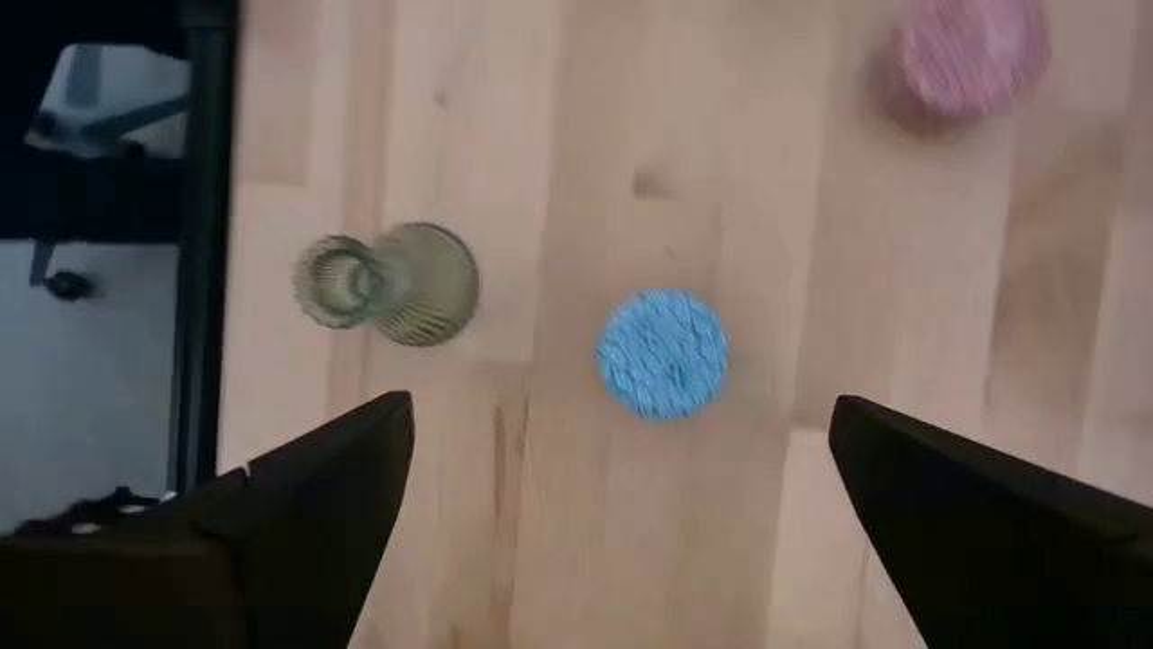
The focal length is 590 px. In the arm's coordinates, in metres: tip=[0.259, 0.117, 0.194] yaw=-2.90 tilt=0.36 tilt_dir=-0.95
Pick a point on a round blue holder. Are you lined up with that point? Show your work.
Round blue holder: at (662, 352)
Going straight down, the gripper lands at: (645, 353)
Offset right in the picture: about 0.007 m
Offset up in the picture: about 0.000 m
Picture right, in the arm's axes = (cos(yaw), sin(yaw)) = (cos(-2.90), sin(-2.90)) = (-0.971, -0.239)
Picture up, in the arm's axes = (-sin(yaw), cos(yaw)) = (0.239, -0.971)
Move = offset right * picture right + offset up * picture up = 0.007 * (-0.971, -0.239) + 0.000 * (0.239, -0.971) = (-0.007, -0.002) m
New position = tip + move = (0.259, 0.117) + (-0.007, -0.002) = (0.252, 0.115) m
Distance to move = sqrt((-0.007)^2 + (-0.002)^2) = 0.007 m
Lined up (within 0.02 m)? 0.007 < 0.02, so yes
